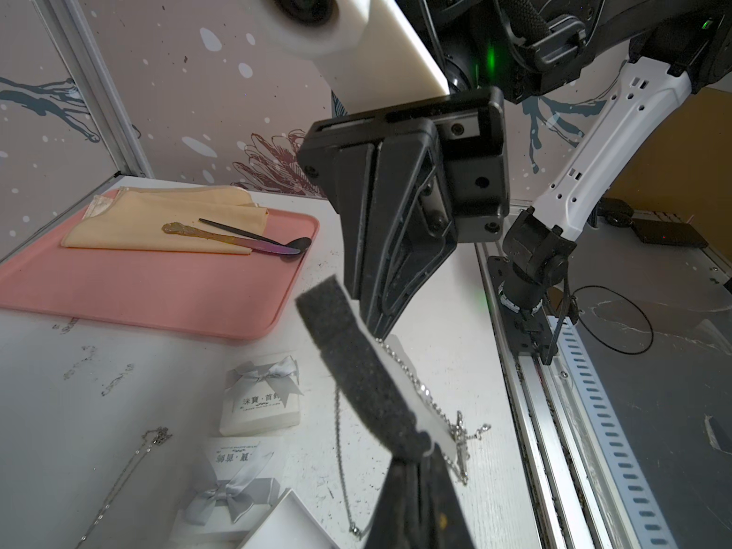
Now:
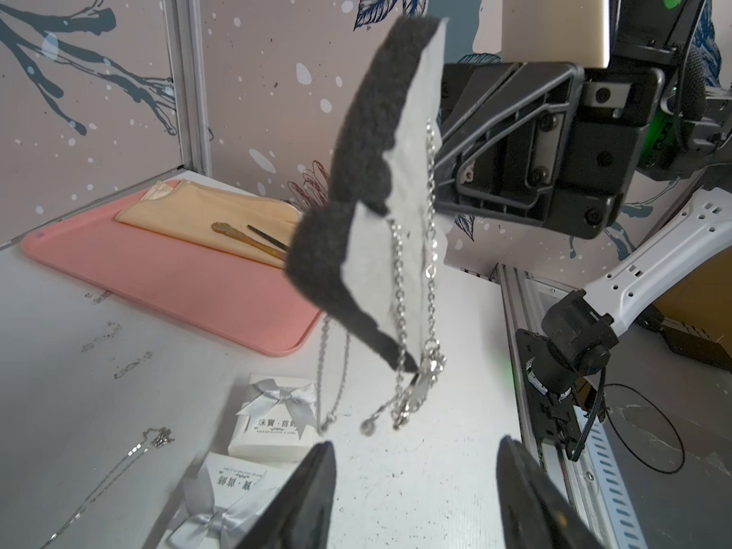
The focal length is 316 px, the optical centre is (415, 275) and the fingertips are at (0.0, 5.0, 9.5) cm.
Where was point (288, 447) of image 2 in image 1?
[275, 416]
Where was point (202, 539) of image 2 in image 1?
[212, 509]
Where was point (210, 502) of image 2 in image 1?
[213, 478]
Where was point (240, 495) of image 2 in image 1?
[239, 466]
